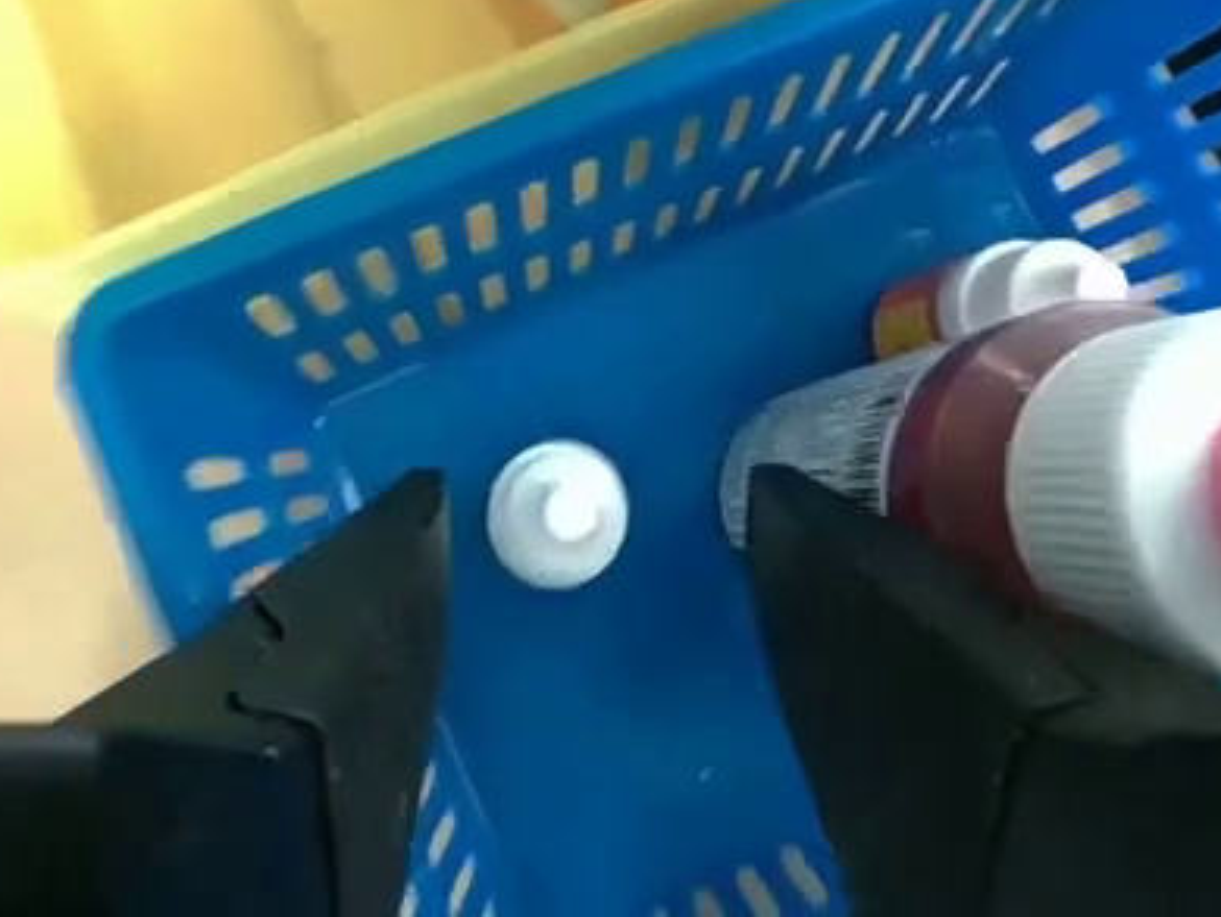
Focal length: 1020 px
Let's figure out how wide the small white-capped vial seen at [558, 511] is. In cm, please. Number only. 1.8
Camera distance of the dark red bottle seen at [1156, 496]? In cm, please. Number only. 6.7
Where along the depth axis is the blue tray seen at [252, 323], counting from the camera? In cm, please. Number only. 11.9
